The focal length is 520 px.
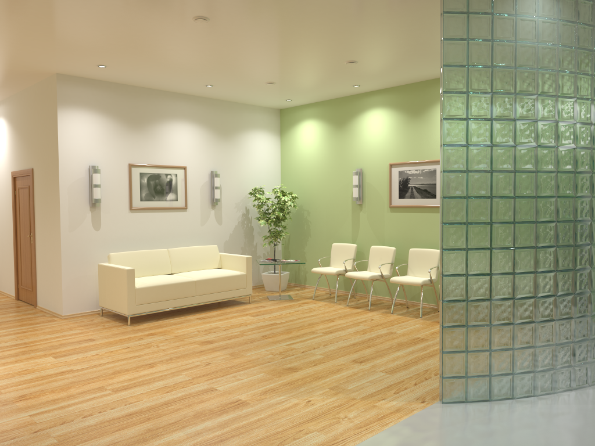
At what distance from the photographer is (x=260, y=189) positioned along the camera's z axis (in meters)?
9.09

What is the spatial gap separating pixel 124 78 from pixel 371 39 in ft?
11.9

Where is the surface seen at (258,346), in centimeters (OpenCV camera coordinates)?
(-43, 135, 565)

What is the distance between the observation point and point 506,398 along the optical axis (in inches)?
160

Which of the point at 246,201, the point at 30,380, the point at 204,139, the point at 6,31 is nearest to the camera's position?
the point at 30,380

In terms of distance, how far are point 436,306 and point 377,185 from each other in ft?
6.89

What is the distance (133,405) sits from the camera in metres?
4.04

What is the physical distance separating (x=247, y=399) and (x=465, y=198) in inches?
92.0

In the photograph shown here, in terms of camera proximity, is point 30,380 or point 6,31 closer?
point 30,380

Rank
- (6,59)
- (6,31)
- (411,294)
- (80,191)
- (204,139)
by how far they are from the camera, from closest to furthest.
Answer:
(6,31), (6,59), (80,191), (411,294), (204,139)

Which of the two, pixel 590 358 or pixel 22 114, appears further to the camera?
pixel 22 114

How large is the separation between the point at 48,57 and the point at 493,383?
599 centimetres

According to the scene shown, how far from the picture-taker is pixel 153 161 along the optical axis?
7999 millimetres

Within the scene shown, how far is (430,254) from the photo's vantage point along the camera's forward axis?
7426 mm

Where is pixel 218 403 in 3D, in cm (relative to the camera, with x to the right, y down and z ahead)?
(-62, 142, 404)

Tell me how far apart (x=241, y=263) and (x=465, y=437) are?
5117 mm

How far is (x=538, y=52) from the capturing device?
13.2 ft

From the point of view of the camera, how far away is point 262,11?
4.78 metres

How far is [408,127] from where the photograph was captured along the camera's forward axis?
25.6 ft

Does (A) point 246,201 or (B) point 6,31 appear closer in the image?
(B) point 6,31

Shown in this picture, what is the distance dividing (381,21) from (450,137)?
1.79 m

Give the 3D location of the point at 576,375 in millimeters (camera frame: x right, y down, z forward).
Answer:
(2319, 1267, 4281)

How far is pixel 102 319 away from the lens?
706 cm
